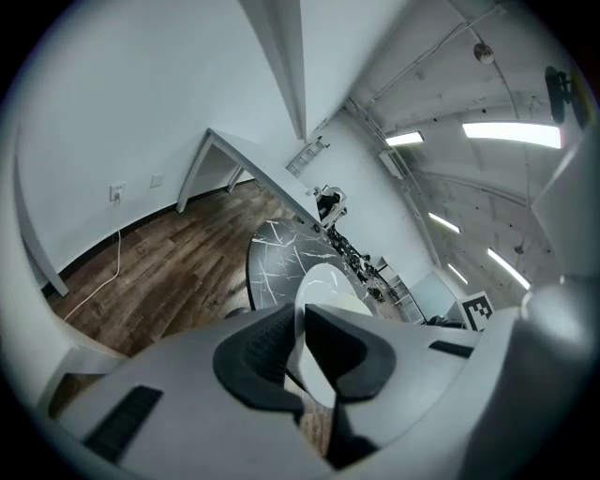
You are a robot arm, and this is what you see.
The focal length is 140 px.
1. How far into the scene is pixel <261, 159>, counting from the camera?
Looks like 103.0 cm.
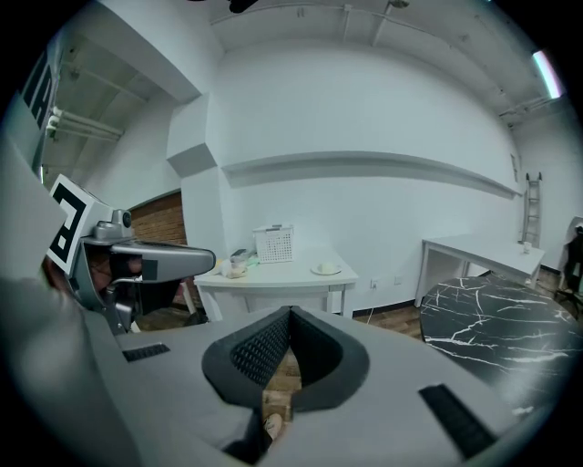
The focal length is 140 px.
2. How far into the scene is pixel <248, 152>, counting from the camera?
Looks like 89.8 cm.
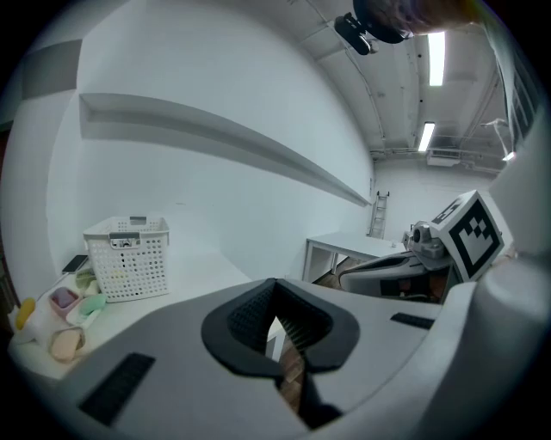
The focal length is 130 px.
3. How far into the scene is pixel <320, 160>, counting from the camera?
Looks like 114.8 cm.
